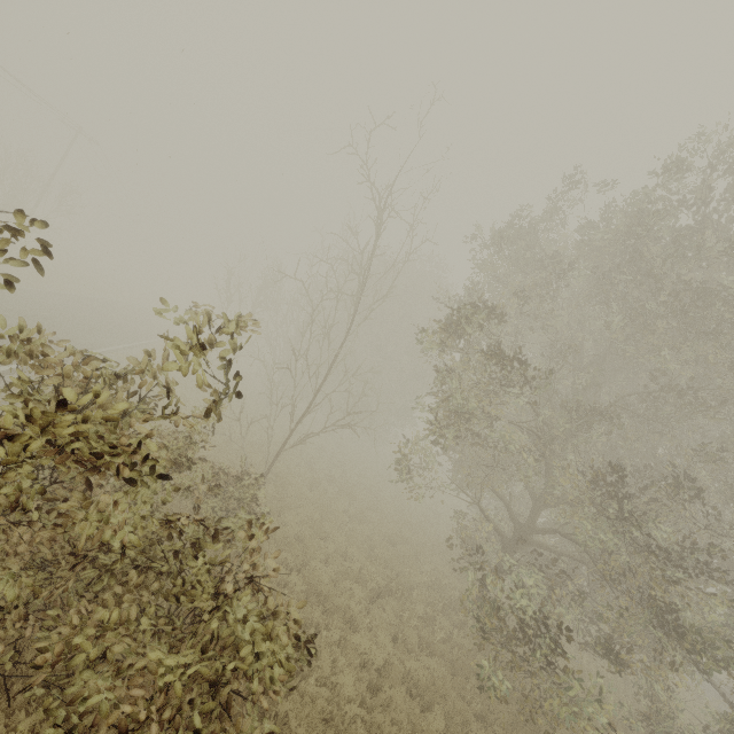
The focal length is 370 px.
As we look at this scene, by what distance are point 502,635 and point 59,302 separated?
98.1 ft

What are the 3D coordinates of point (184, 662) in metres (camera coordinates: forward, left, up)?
(3.63, 1.81, -2.92)

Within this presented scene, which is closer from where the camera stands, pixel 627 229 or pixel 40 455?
pixel 40 455

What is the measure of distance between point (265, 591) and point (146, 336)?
28.8m

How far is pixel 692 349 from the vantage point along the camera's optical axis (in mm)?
9070

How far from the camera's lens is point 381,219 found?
461 inches

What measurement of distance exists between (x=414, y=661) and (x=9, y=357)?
10797 millimetres

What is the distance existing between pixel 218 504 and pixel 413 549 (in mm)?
9668

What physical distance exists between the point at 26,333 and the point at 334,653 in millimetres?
8435

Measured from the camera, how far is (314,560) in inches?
424

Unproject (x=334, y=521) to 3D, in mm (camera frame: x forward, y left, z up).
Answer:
(14156, 1261, -5950)

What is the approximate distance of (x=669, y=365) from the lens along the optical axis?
9086 millimetres

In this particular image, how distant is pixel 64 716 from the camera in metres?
3.59

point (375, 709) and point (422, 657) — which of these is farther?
point (422, 657)

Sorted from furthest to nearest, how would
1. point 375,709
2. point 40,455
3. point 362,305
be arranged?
point 362,305 > point 375,709 > point 40,455

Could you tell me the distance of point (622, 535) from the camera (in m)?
8.56

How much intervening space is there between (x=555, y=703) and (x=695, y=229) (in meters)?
11.4

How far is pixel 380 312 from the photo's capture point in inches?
1136

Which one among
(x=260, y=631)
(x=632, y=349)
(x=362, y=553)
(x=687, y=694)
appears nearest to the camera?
(x=260, y=631)

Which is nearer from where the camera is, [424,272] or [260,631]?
[260,631]

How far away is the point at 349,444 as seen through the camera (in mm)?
29672

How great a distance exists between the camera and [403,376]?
91.3 feet
